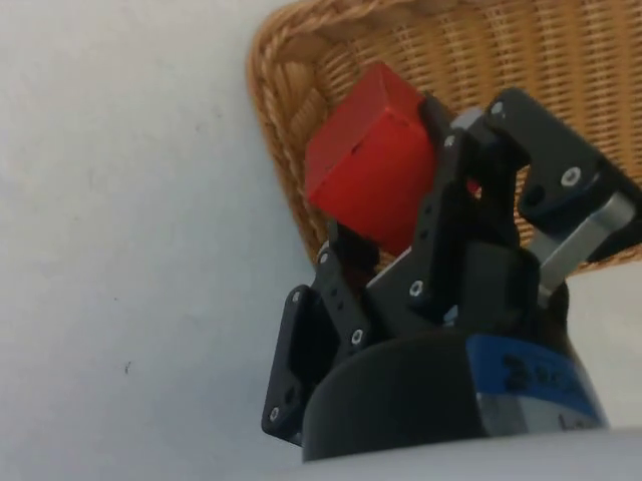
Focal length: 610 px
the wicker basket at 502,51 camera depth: 34.5 cm.
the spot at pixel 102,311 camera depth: 46.9 cm.
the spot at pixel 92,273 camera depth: 44.9 cm.
